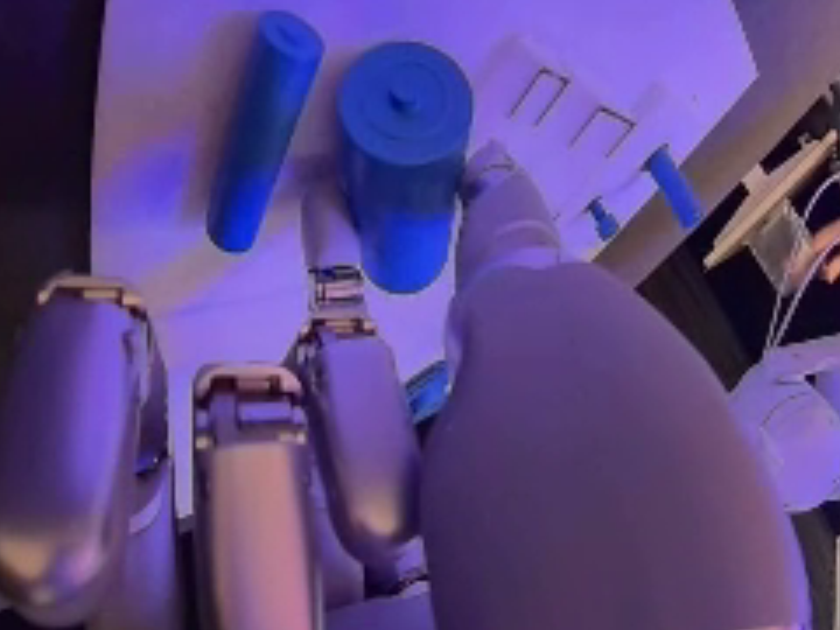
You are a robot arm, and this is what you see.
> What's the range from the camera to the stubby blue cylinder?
10.4 cm
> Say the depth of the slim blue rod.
9.2 cm
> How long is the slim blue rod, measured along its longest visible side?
4.9 cm
